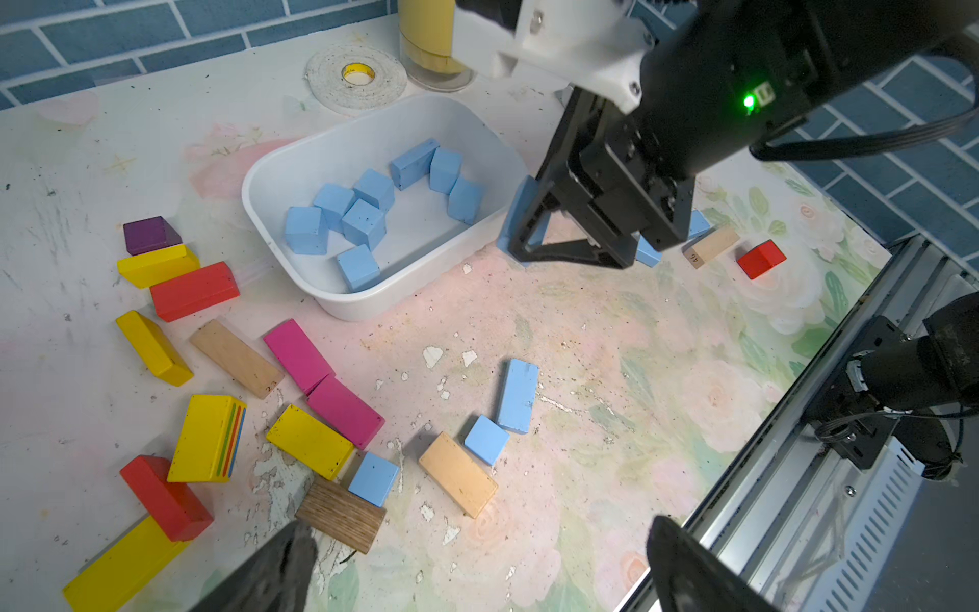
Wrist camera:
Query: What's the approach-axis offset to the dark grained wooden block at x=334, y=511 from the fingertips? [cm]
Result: 10.5 cm
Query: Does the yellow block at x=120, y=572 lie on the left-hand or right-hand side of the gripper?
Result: Left
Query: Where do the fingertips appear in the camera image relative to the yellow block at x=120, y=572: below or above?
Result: Above
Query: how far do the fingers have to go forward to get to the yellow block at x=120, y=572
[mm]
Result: 69 mm
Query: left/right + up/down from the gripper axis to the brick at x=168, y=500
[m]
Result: 0.208 m left, 0.112 m down
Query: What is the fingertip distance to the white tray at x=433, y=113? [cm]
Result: 37.1 cm
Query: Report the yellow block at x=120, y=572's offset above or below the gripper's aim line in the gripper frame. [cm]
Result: 14.6 cm down
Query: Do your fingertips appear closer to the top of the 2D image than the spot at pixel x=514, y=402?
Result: No
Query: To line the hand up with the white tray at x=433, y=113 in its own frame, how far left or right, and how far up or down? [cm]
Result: 4.7 cm left, 11.3 cm up
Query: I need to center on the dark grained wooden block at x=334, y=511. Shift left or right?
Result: Left
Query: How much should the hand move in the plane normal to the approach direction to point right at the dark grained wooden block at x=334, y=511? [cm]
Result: 10.5 cm left, 13.7 cm down
